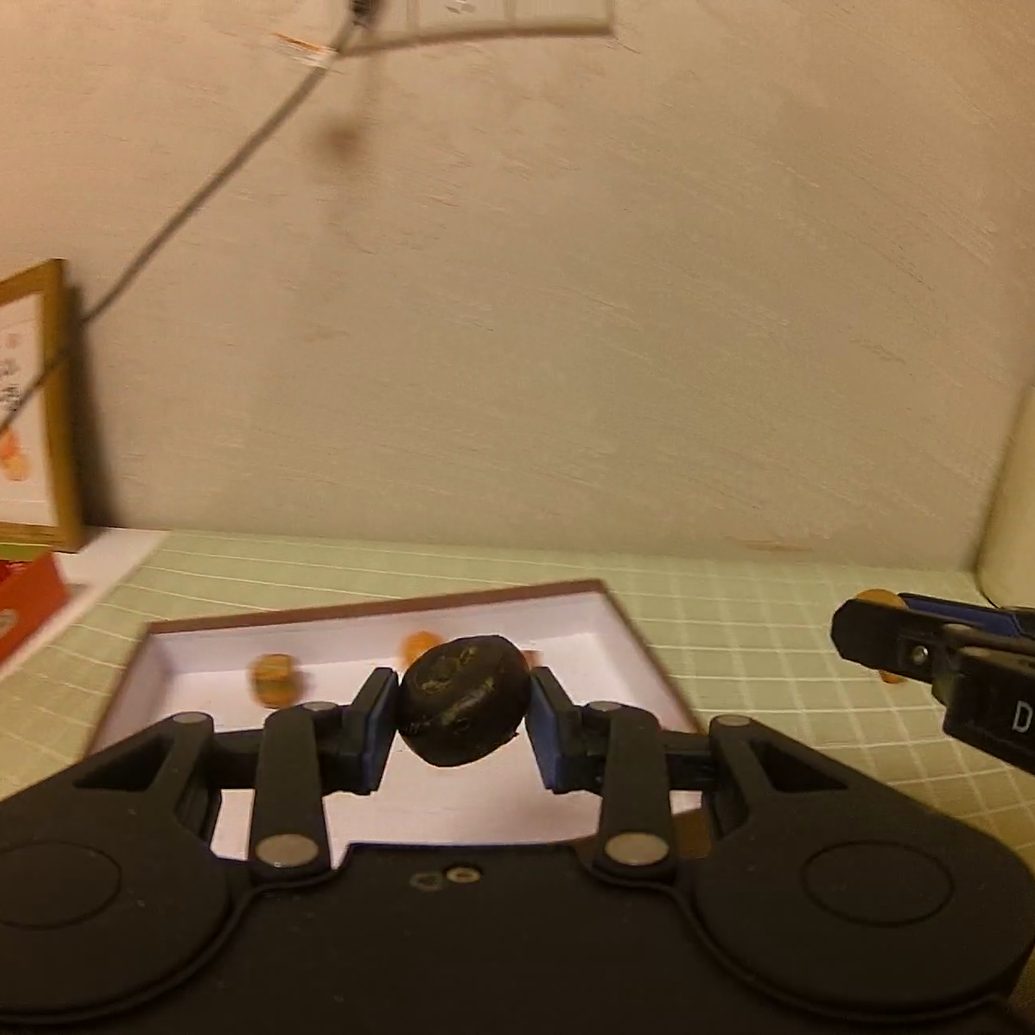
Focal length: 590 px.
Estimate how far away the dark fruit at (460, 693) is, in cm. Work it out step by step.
Real span ~ 2.9 cm
Endpoints: (444, 643), (482, 756)
Span in the image = sqrt((482 - 444)**2 + (756 - 643)**2) = 119 px
Distance = focal length * real span / span in the image = 590 * 2.9 / 119 = 14.4 cm
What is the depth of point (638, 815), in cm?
6.8
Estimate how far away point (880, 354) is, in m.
0.427
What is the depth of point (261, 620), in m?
0.388
